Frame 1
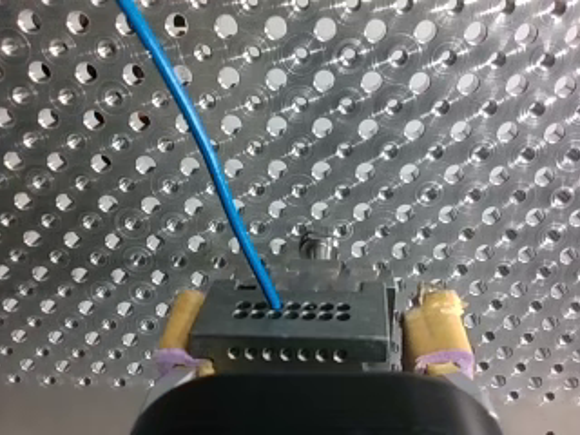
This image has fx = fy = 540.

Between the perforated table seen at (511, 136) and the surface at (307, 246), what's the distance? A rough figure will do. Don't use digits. One hundred four millimetres
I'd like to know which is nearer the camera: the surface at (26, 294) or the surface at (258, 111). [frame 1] The surface at (258, 111)
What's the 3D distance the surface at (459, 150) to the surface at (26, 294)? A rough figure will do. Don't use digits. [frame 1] Two hundred twenty-seven millimetres
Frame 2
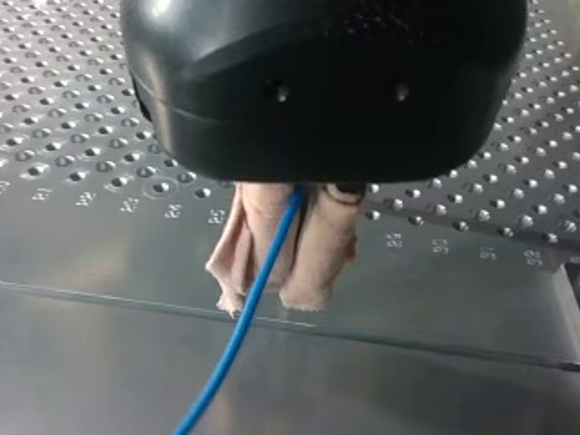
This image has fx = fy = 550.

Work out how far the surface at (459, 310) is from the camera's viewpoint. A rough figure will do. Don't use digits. Two hundred eighteen millimetres
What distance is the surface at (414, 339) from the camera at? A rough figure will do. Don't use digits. Two hundred five millimetres
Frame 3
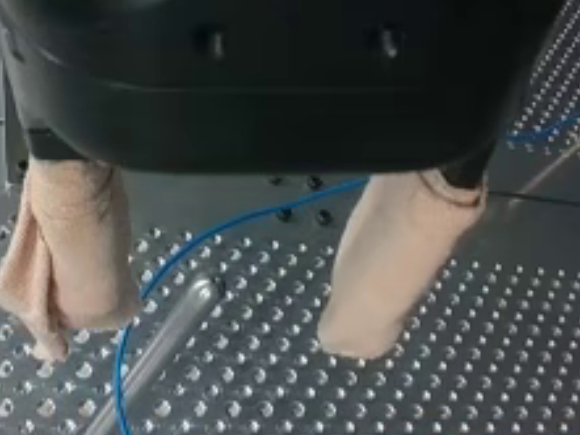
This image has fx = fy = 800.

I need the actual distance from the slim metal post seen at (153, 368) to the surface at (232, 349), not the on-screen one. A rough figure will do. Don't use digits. One hundred forty-four millimetres
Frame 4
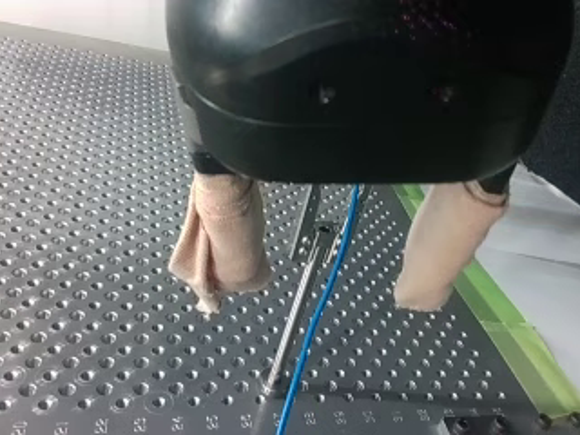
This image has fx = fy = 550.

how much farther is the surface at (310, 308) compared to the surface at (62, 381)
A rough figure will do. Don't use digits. One hundred six millimetres
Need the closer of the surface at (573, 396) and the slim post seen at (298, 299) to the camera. The slim post seen at (298, 299)
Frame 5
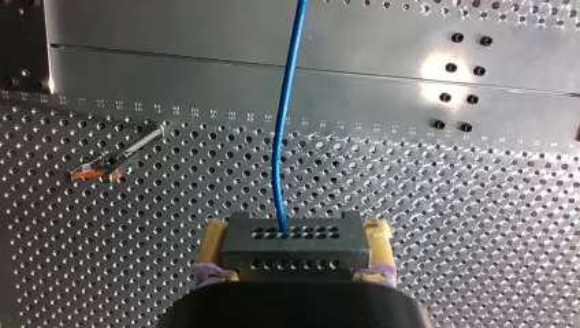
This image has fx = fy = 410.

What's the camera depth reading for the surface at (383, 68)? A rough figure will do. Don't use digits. Four hundred thirty-three millimetres
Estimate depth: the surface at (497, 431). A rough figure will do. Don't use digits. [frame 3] Four hundred ninety-nine millimetres
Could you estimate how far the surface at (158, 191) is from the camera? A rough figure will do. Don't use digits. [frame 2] Two hundred fifty-six millimetres
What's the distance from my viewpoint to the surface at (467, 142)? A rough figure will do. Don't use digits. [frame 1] Two hundred thirty-eight millimetres
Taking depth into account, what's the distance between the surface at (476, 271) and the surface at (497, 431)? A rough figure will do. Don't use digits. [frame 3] One hundred twenty-one millimetres
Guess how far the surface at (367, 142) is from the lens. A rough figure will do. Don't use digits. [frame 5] Four hundred fifty-eight millimetres
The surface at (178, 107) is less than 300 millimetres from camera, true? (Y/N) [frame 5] N
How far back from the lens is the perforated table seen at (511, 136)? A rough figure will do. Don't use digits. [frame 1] Two hundred thirty-six millimetres
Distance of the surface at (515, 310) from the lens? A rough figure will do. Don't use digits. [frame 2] Two hundred twenty-one millimetres
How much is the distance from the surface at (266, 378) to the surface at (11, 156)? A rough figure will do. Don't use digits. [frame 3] One hundred ninety-two millimetres
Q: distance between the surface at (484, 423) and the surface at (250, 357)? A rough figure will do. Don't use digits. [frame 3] One hundred fifty-five millimetres
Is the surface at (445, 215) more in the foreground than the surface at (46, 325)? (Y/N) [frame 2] N
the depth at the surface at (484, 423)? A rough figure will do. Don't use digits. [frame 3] Four hundred ninety-eight millimetres
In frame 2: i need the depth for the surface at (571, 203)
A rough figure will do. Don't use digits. Two hundred seventy-seven millimetres
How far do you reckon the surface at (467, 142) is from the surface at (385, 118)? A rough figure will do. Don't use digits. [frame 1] Thirty-eight millimetres
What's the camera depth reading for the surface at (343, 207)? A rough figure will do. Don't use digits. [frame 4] Five hundred seventy-one millimetres
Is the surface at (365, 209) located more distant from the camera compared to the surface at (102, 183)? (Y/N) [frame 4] Y
